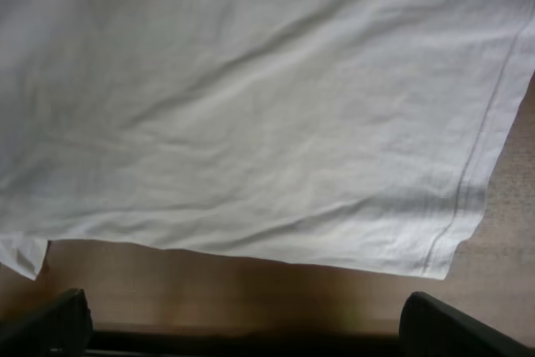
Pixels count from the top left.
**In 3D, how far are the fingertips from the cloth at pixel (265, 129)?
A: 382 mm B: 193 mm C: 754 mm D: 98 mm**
B

